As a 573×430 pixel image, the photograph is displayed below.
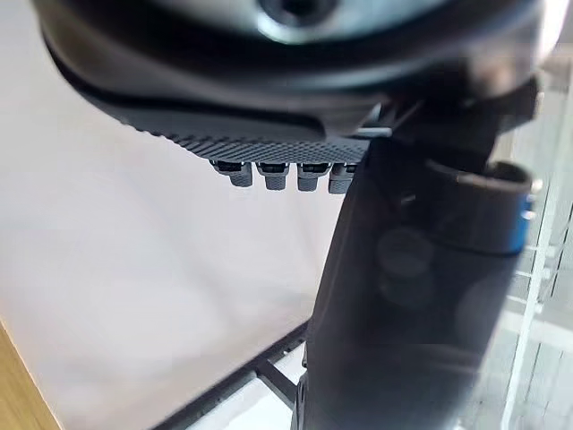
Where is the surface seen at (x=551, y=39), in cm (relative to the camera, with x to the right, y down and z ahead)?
(3.6, -2.7, 3.7)

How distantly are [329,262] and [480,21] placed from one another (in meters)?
0.053

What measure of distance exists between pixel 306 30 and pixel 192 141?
4.3 cm

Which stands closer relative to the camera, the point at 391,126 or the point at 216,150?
the point at 391,126

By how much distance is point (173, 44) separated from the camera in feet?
0.115

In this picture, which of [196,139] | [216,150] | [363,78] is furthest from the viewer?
[216,150]

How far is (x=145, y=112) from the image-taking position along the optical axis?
4.8 cm

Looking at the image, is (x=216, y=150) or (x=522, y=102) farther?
(x=216, y=150)

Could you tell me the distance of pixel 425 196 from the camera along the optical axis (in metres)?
0.049

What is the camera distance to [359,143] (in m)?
0.073

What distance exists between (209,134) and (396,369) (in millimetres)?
59

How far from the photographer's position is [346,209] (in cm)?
6.6

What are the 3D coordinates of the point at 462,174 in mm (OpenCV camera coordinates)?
(29, -10, 47)

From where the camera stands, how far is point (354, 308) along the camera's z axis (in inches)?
2.12

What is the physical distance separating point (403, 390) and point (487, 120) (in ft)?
0.165

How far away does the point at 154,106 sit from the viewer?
1.78 inches

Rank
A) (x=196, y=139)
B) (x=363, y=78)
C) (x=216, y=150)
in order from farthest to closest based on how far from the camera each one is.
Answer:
(x=216, y=150), (x=196, y=139), (x=363, y=78)

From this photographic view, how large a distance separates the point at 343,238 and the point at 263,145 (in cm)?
3.2

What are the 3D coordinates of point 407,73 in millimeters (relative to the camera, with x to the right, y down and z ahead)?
(17, -23, 40)

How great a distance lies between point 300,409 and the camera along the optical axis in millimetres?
83

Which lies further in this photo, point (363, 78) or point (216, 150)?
point (216, 150)

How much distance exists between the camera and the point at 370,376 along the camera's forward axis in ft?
0.169
